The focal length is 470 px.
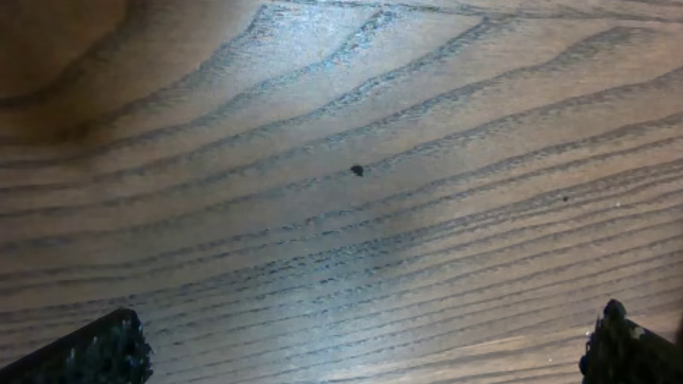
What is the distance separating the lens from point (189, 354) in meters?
0.152

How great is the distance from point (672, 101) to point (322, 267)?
139mm

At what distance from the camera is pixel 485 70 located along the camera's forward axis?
0.459 feet

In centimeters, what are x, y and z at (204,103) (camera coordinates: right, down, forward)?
(-3.6, -2.4, 12.6)

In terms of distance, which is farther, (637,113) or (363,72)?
(637,113)

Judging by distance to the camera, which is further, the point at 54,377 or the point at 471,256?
the point at 471,256

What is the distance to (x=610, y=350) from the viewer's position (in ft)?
0.301

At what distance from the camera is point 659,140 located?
0.543 ft

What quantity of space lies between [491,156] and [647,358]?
84mm

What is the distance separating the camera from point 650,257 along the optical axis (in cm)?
18.6

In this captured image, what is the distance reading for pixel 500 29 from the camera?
0.447 feet

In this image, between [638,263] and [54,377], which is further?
[638,263]

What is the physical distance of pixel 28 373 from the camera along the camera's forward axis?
0.071 meters

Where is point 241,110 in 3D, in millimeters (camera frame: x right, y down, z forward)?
(-27, -22, 129)

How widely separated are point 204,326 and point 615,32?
0.163 m

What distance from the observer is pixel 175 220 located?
13.6 centimetres

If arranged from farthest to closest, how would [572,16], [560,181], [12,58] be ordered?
[560,181]
[572,16]
[12,58]

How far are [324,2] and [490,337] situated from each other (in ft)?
0.445

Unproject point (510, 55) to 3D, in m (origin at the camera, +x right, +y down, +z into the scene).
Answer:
(0.052, -0.042, 0.140)

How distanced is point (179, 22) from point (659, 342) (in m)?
0.123

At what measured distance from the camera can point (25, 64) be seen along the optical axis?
0.114 metres

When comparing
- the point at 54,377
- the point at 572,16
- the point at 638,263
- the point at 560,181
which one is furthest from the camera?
the point at 638,263

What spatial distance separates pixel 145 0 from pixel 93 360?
8.1 cm
